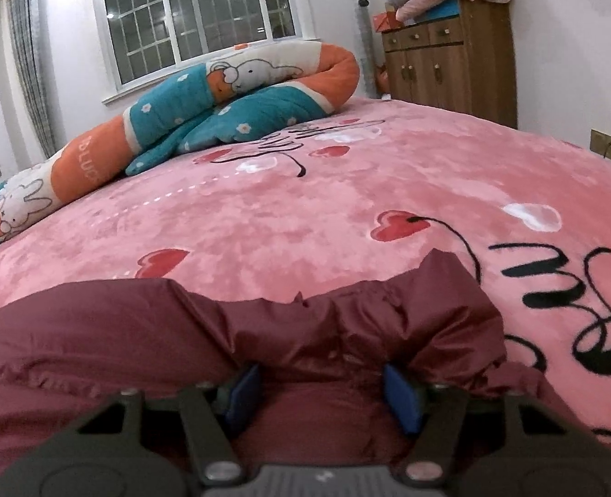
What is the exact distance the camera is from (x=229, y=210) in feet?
1.005

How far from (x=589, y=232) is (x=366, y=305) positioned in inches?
6.87

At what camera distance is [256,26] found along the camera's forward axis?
1.826 meters

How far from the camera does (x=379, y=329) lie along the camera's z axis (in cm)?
11.1

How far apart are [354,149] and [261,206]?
15.6cm

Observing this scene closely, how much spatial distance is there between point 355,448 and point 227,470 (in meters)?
0.052

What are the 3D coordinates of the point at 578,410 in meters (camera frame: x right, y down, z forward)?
(0.097, 0.054, 0.082)

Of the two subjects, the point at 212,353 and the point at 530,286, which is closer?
the point at 212,353

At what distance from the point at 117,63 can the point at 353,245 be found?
234.2 centimetres

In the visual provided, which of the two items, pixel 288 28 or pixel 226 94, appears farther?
pixel 288 28

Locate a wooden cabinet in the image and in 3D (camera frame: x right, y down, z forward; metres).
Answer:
(450, 56), at (0.583, -0.828, 1.176)

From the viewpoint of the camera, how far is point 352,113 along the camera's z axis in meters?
0.664

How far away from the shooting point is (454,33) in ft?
3.556

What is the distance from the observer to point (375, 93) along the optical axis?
1971mm

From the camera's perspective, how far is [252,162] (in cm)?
43.0

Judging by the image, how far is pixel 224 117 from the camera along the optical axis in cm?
62.9

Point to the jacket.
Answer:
[120, 326]

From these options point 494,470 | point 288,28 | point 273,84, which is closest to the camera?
point 494,470

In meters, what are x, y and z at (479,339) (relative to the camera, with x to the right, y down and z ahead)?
(0.058, 0.029, 0.100)
